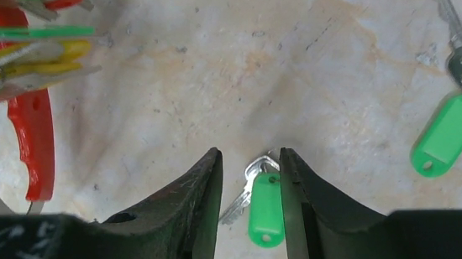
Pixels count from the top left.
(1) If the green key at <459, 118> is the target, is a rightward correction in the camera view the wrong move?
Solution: No.
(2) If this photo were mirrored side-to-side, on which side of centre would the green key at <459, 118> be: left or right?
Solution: Left.
